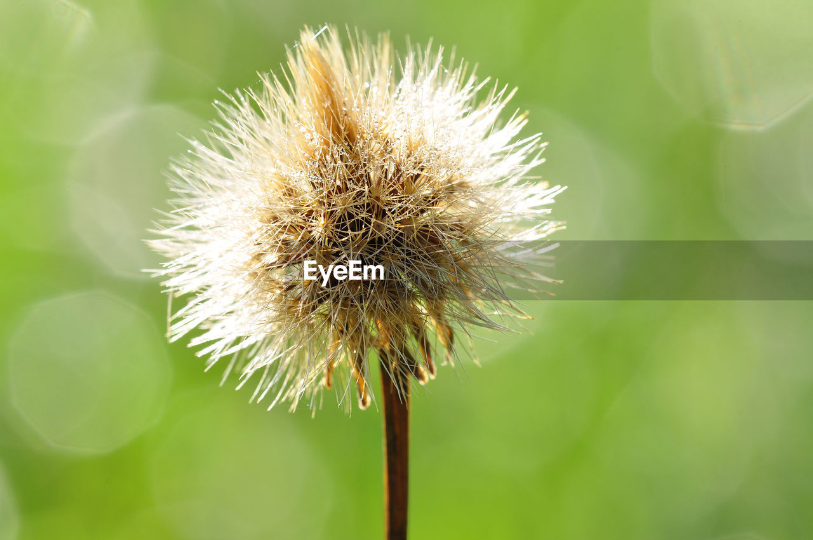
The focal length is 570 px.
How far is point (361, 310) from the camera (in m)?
0.04
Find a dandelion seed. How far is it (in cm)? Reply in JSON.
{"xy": [344, 209], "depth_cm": 4.3}
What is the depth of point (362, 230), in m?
0.04
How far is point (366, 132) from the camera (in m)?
0.04
